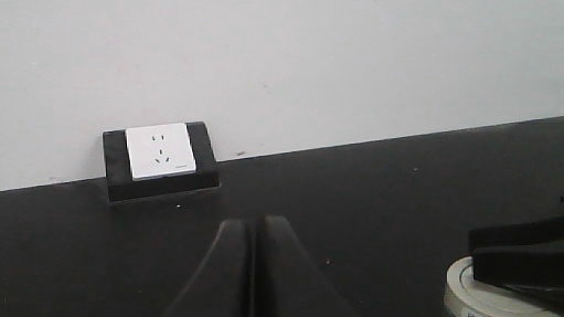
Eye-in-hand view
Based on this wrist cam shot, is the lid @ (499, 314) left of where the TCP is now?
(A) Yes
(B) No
(B) No
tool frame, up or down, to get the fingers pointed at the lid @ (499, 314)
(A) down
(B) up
(A) down
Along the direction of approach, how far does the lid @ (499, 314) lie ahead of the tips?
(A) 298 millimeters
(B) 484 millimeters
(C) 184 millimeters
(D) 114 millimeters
(C) 184 millimeters
